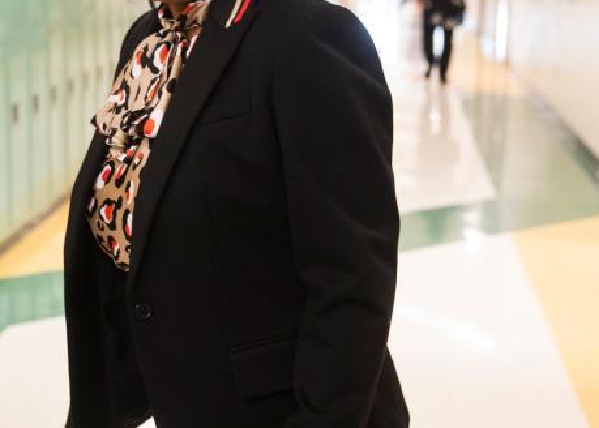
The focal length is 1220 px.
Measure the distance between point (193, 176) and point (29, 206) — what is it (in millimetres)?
4894

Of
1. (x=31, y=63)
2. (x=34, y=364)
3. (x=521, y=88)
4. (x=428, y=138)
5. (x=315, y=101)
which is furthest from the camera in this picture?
(x=521, y=88)

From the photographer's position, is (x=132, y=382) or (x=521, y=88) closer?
(x=132, y=382)

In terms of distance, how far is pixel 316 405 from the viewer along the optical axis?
1.29 m

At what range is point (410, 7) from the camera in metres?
26.3

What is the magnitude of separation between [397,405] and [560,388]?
106 inches

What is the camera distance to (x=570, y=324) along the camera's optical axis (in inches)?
189

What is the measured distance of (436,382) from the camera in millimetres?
4045

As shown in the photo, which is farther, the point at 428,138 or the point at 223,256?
the point at 428,138

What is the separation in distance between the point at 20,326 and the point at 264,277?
339cm

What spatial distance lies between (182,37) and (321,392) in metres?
0.45

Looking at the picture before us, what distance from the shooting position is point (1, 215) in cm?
558

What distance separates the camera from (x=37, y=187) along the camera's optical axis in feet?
20.2

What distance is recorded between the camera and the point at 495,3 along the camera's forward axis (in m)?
16.0

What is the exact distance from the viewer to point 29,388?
3.94 metres

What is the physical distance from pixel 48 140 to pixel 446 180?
8.17 feet

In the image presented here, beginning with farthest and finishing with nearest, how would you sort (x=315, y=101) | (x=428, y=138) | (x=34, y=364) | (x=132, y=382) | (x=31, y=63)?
(x=428, y=138), (x=31, y=63), (x=34, y=364), (x=132, y=382), (x=315, y=101)

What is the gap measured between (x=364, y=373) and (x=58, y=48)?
17.7 ft

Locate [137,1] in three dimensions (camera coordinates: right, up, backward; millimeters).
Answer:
(-1144, 1500, -8575)

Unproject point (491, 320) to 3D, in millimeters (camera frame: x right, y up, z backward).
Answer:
(732, -406, -4744)

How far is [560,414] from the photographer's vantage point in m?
3.85

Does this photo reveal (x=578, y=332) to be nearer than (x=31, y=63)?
Yes

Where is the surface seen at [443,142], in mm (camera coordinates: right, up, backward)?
(1024, 510, -8824)
